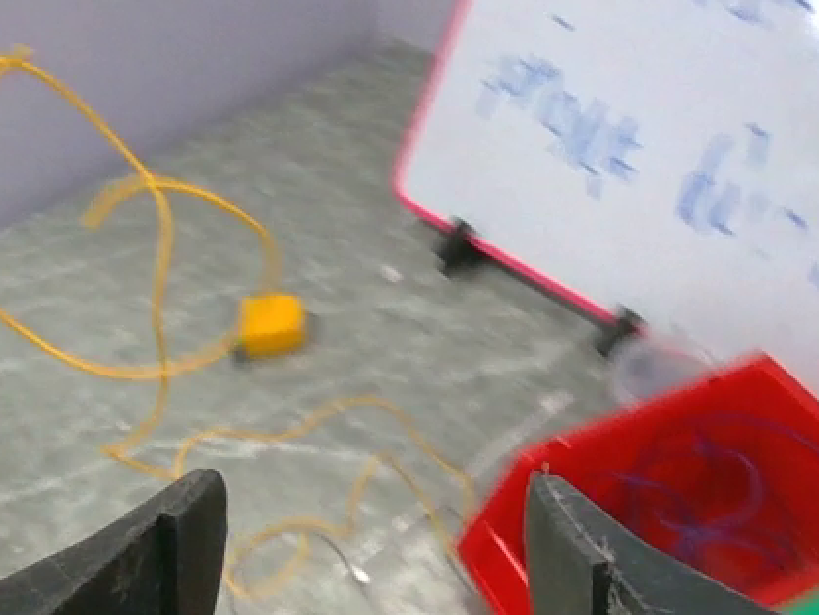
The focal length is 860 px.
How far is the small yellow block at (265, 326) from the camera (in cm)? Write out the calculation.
Real size ≈ 4.6 cm
Endpoints: (239, 326), (306, 326)
Size in pixels = 306 - 239 = 67 px
Depth = focal length · real size / size in pixels = 860 · 4.6 / 67 = 59.0 cm
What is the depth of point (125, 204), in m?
0.763
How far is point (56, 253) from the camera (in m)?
0.720
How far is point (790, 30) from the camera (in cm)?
46.3
